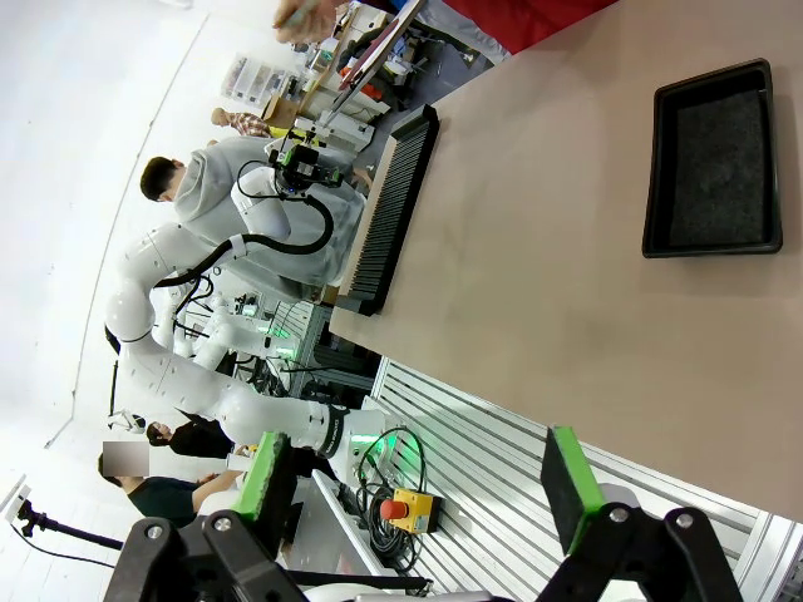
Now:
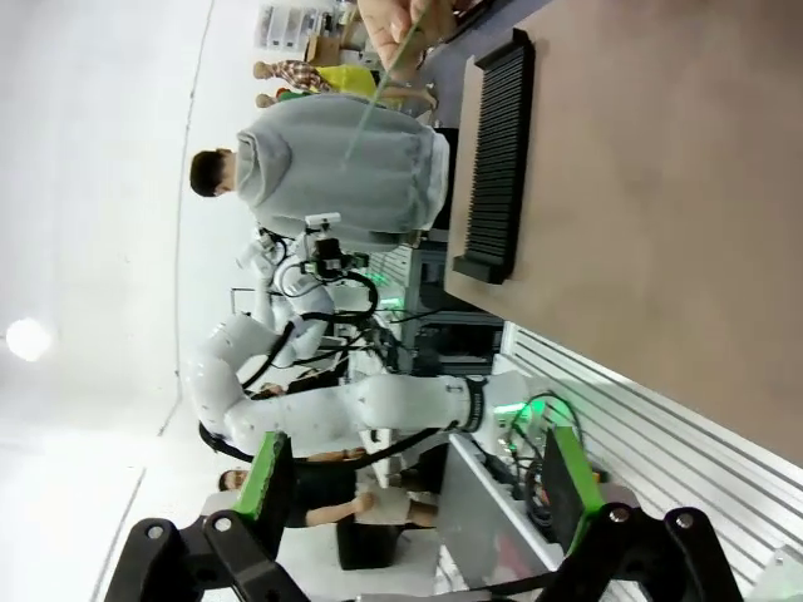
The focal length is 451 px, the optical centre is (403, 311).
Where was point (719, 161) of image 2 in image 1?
[545, 205]
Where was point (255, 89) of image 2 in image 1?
[208, 133]
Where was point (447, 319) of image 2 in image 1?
[333, 377]
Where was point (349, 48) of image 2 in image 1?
[305, 115]
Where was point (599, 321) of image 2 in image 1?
[438, 341]
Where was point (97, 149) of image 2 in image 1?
[51, 150]
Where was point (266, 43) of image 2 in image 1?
[231, 92]
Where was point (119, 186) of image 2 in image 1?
[62, 192]
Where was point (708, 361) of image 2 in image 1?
[515, 362]
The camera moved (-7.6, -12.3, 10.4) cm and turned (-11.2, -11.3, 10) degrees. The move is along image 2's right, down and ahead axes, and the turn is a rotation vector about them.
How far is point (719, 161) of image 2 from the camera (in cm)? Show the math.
Same point in image 1: (545, 205)
Lens distortion: too large to triangulate
Depth by eye ≈ 36.9 cm
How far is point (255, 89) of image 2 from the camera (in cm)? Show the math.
Same point in image 1: (208, 133)
Lens distortion: too large to triangulate
Depth by eye ≈ 457.7 cm
